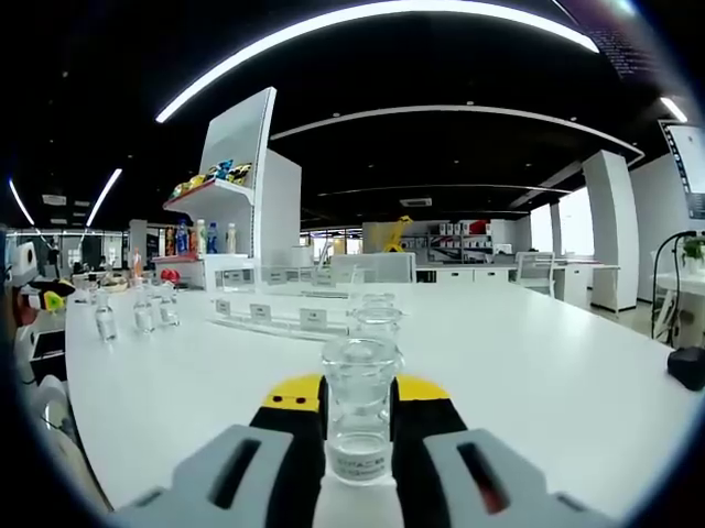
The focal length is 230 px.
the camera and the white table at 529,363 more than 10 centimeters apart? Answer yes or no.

Yes.

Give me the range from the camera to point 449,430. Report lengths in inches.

About 2 inches.

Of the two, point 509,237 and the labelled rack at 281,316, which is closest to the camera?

The labelled rack at 281,316.

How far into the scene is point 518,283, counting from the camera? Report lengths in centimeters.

About 206 centimeters.

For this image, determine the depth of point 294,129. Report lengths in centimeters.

About 280 centimeters.

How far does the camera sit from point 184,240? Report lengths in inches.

About 39 inches.

